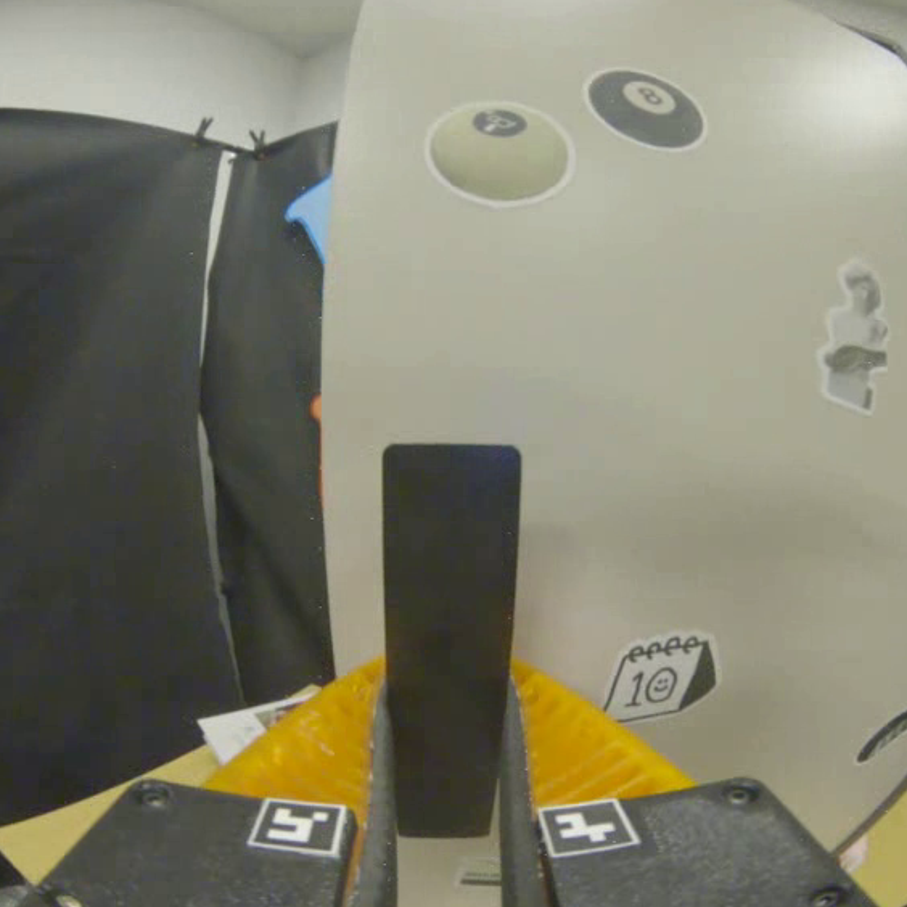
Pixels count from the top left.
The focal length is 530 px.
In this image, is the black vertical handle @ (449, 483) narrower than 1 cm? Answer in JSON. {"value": false}
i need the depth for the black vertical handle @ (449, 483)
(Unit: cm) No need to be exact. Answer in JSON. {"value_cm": 12}
